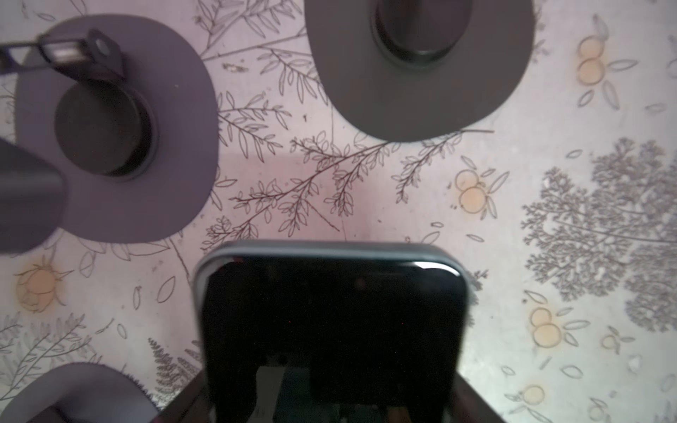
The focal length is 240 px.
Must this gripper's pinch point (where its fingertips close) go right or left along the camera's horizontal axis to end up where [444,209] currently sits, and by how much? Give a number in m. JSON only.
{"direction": "right", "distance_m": 0.046}

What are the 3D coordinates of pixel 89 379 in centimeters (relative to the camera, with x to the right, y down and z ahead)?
(-10.4, 6.4, 10.3)

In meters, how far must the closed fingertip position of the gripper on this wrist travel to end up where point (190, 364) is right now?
0.059

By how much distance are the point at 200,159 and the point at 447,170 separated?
9.8 cm

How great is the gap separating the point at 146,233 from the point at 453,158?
0.127m

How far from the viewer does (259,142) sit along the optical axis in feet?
0.308

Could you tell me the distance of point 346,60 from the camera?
0.090m

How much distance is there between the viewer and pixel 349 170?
3.69 inches

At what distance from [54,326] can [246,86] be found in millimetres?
126

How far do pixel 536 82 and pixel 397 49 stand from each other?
0.180 ft

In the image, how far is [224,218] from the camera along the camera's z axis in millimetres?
96

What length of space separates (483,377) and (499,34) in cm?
12.6

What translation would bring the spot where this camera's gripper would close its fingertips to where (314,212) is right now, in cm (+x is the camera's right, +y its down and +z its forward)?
(-0.5, -5.4, 0.1)

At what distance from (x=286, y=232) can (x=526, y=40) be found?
11.3 cm

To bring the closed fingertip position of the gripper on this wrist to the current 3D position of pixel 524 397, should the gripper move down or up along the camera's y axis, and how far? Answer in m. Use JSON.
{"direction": "down", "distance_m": 0.017}

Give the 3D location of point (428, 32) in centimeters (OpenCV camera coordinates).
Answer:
(3.6, -6.3, 8.4)

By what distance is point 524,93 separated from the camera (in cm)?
9.0

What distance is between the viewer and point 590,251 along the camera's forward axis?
0.093 metres

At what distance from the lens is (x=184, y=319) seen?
0.100 meters

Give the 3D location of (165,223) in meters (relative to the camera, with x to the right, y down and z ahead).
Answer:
(-0.067, 0.001, 0.097)

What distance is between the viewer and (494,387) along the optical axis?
98 millimetres

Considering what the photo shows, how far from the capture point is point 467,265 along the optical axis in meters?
0.095
